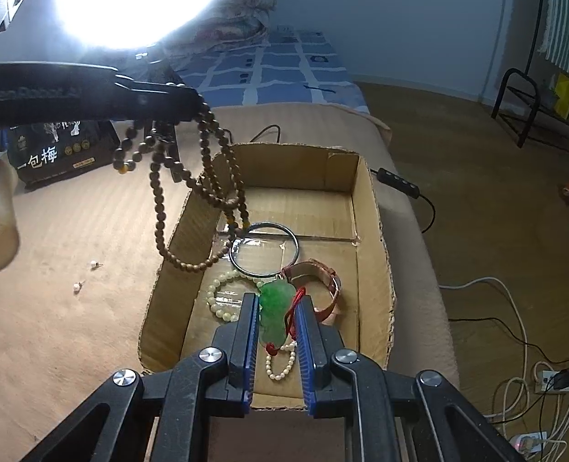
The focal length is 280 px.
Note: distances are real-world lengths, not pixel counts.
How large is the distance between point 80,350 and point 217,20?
1.12 m

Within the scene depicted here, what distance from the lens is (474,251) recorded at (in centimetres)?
69.7

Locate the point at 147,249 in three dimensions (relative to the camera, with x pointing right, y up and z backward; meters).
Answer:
(-0.161, -0.022, -0.304)

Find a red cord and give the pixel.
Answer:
[290, 312]

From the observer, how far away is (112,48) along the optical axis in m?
0.27

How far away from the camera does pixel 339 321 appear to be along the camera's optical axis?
240 millimetres

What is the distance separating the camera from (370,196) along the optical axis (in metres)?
0.27

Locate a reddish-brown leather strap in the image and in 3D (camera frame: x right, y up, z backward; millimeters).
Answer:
(326,281), at (40, -47, -260)

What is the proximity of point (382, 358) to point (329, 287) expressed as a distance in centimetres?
9.9

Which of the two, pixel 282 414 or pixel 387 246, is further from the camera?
pixel 387 246

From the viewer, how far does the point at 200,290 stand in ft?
0.87

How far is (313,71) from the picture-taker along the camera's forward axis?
0.72 meters

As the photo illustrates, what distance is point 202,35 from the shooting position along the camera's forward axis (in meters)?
0.88

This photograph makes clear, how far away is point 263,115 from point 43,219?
444mm

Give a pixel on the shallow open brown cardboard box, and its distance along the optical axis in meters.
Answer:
(366, 230), 0.271 meters

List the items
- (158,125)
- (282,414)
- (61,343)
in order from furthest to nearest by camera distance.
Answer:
(61,343) > (282,414) > (158,125)

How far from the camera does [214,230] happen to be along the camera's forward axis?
306mm

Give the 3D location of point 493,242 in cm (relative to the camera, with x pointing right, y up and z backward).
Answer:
(67.1, -3.9, -71.6)

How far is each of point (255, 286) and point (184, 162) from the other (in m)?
0.26

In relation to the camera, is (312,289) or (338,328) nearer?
(338,328)
